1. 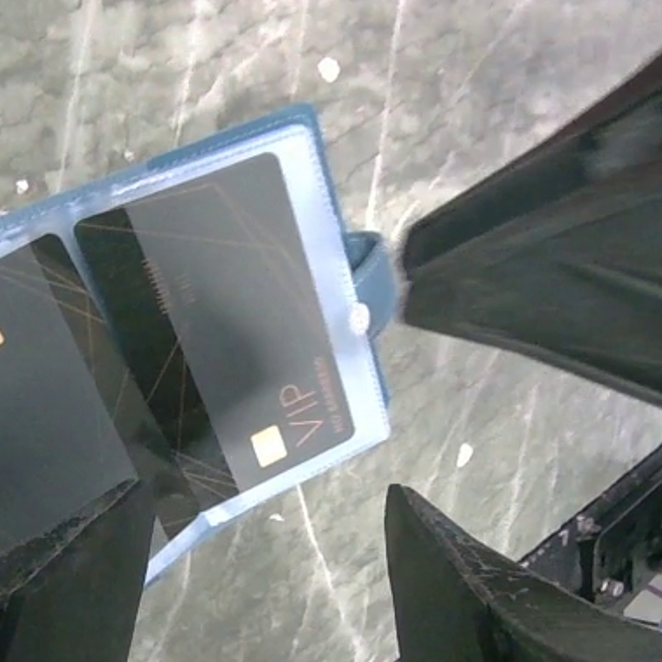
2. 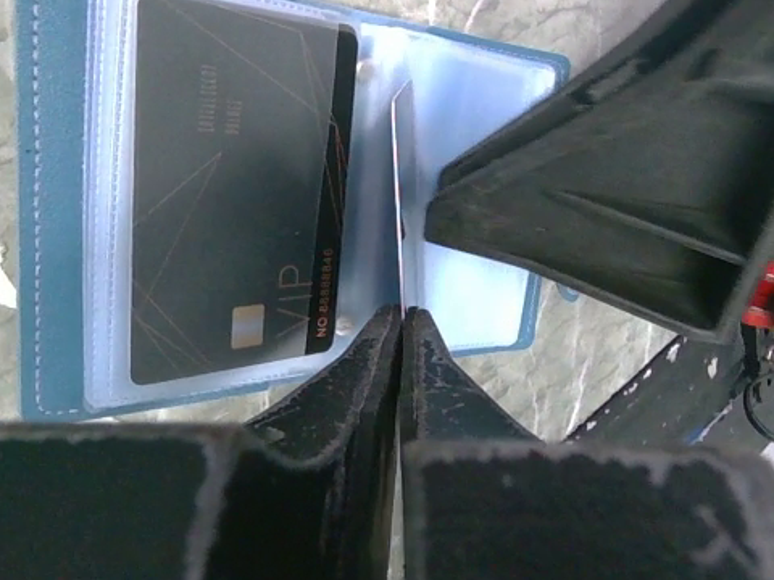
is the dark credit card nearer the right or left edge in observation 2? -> left
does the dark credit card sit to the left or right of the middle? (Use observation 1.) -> left
